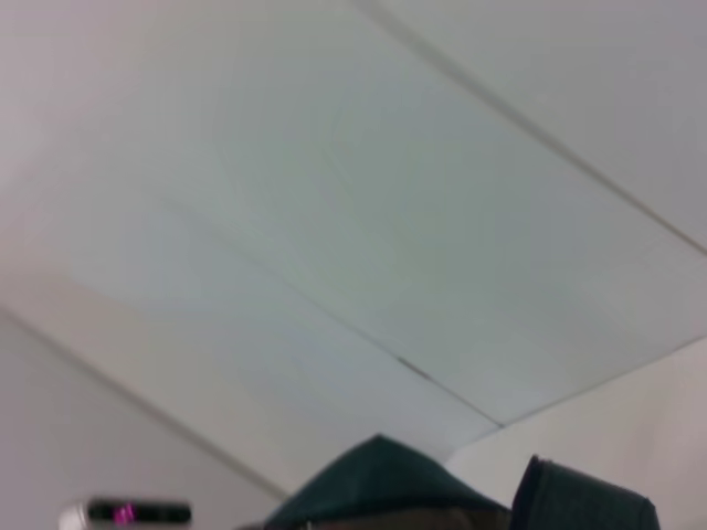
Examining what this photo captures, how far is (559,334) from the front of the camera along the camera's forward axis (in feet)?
1.984

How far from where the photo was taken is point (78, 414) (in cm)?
135.7

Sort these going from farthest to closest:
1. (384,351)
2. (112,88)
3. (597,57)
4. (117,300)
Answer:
(117,300) > (384,351) > (112,88) > (597,57)

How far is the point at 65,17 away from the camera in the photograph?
23.03 inches

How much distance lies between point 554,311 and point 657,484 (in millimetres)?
161

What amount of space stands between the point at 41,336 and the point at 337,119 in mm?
1063

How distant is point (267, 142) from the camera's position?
58.5 centimetres

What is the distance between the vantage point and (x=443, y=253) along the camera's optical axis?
592 mm

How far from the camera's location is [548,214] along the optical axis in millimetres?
511

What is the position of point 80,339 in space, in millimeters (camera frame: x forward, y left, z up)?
(1242, 517, -133)

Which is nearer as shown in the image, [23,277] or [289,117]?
[289,117]

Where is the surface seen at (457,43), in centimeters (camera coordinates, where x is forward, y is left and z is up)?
(44.2, -6.4, 14.7)

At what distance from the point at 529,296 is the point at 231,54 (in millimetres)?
319

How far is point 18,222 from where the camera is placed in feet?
3.162

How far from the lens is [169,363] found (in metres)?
1.116

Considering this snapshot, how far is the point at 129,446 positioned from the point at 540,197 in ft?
3.695

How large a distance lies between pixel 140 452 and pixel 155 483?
0.223ft

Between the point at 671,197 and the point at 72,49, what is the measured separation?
1.702ft

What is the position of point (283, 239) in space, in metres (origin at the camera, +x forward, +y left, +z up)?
(0.684, 0.080, 0.029)

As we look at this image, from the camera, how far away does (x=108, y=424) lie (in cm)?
136.3

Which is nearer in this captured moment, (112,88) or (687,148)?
(687,148)

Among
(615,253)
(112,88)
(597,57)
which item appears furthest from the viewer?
(112,88)

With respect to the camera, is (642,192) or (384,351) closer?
(642,192)
